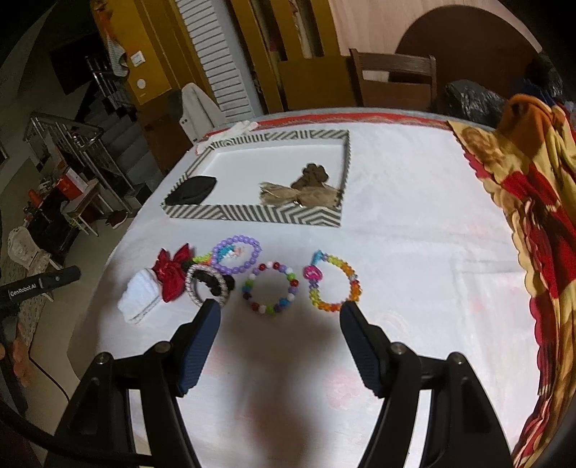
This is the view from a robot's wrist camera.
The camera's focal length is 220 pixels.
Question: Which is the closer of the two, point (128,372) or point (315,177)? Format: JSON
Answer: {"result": "point (128,372)"}

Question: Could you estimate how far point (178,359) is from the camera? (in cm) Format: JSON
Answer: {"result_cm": 7.0}

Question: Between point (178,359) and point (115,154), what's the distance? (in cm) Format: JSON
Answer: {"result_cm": 301.8}

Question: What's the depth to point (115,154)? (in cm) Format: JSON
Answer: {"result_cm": 201.0}

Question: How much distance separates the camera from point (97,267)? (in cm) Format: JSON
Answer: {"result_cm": 165.6}

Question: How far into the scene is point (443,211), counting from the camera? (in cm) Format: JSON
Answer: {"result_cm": 26.1}

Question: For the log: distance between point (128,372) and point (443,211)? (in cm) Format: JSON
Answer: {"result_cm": 38.1}

